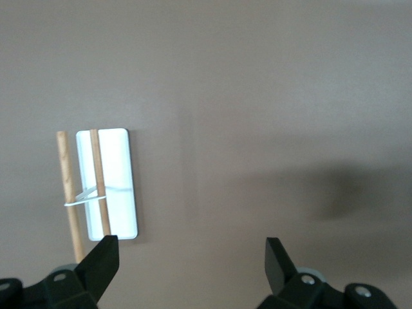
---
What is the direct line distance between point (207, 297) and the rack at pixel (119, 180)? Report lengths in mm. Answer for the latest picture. 331 millimetres.
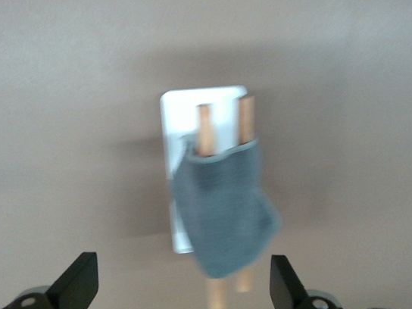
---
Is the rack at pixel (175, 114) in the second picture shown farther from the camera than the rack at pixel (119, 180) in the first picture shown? Nope.
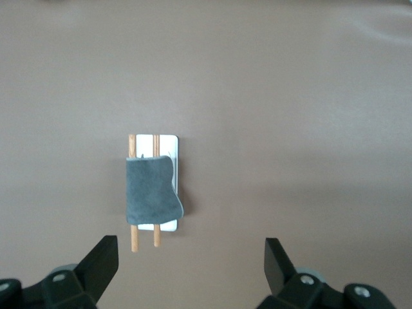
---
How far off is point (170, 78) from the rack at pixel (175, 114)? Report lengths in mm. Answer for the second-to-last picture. 46 millimetres.
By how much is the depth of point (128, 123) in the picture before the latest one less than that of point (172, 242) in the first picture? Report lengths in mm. 176 millimetres.
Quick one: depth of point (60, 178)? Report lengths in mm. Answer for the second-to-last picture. 386 millimetres.
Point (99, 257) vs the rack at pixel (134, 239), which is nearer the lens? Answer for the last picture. Point (99, 257).
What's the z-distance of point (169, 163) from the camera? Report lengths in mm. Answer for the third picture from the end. 535 millimetres.
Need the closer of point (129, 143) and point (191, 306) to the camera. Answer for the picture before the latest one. Point (129, 143).
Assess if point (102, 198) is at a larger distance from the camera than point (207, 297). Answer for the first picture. Nope.
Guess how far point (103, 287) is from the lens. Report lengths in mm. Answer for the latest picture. 130 millimetres.
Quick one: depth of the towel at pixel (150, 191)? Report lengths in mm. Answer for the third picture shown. 512 millimetres.
